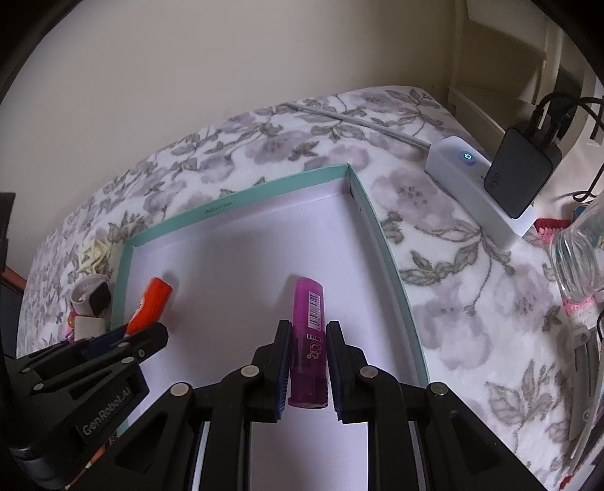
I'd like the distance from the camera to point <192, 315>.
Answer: 17.0 cm.
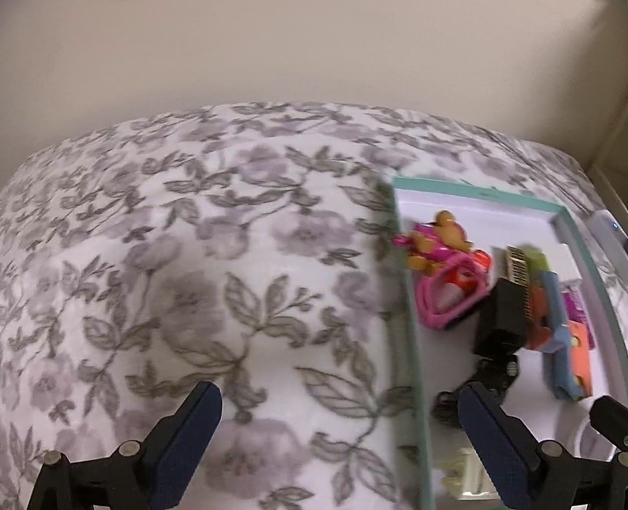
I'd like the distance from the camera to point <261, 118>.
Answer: 42.7 cm.
